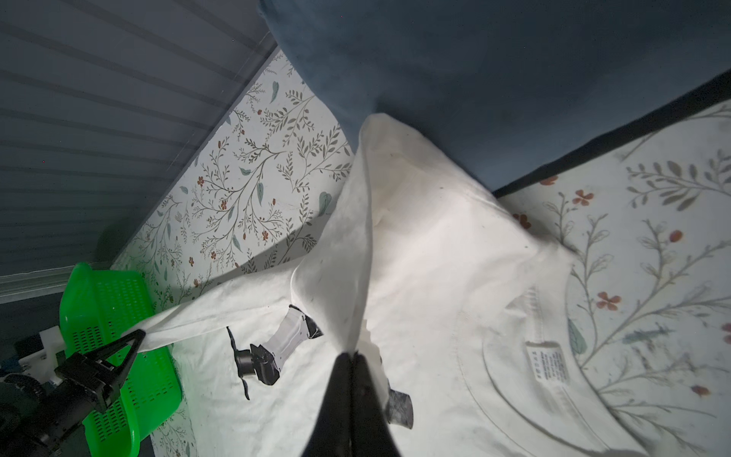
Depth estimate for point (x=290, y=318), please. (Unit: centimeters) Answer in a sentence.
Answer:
In this image, the depth of point (x=290, y=318) is roughly 36cm.
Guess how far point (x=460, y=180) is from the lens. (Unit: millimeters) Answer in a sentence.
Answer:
In camera coordinates, point (x=460, y=180) has a depth of 162mm.
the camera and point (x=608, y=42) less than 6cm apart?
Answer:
No
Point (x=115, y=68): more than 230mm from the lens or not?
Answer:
Yes
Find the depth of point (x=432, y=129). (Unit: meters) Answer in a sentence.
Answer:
The depth of point (x=432, y=129) is 0.16m.
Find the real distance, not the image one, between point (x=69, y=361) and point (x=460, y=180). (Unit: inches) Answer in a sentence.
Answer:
The straight-line distance between point (x=69, y=361) and point (x=460, y=180) is 22in.
